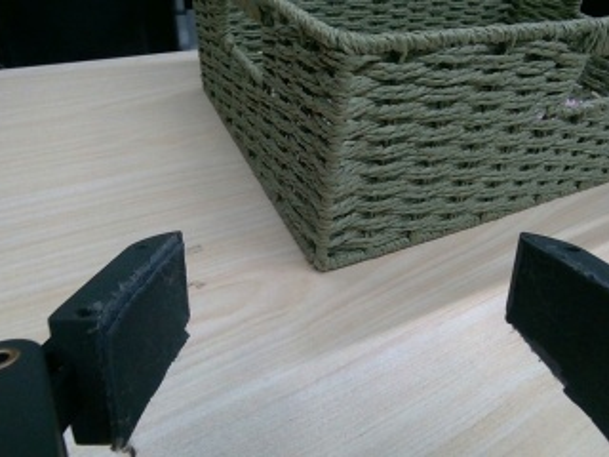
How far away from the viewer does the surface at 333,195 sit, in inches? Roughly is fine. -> roughly 8 inches
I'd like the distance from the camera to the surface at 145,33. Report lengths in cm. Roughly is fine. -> roughly 125 centimeters
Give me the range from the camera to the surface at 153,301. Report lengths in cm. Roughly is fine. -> roughly 8 centimeters
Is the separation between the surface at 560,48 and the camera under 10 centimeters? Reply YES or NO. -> NO
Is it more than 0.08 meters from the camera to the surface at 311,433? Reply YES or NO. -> YES
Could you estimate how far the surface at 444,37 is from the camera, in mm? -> roughly 174 millimeters
